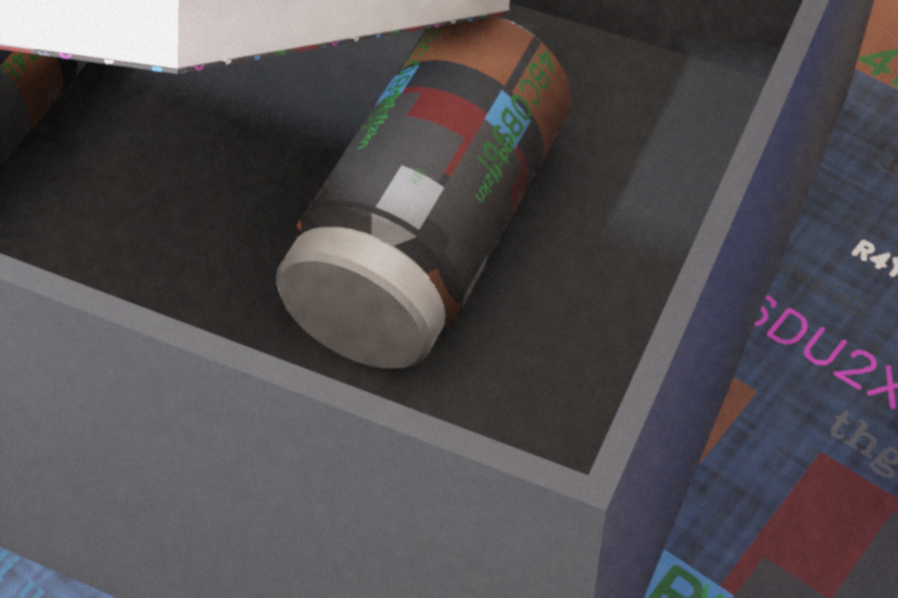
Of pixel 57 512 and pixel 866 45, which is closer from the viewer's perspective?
pixel 57 512

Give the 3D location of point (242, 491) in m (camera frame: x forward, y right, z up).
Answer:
(0.358, -0.050, -0.046)

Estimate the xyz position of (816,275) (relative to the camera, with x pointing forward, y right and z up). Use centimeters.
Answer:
(53.6, 13.2, 0.9)

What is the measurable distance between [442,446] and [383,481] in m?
0.03

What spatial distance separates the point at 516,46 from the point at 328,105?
0.318 feet

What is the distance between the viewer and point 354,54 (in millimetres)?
601

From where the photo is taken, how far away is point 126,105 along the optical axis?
1.924 ft

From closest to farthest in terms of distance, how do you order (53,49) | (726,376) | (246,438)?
(246,438)
(53,49)
(726,376)

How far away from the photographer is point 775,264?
0.52m

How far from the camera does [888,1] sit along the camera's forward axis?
61.9 cm

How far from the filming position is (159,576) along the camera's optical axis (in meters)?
0.43

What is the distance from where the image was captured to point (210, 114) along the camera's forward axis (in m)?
0.58

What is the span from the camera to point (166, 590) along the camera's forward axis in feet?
1.44

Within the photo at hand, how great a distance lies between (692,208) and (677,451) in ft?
0.56

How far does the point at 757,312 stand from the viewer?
51.3 cm

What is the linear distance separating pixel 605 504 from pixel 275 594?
14.2cm

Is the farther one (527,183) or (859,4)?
(527,183)
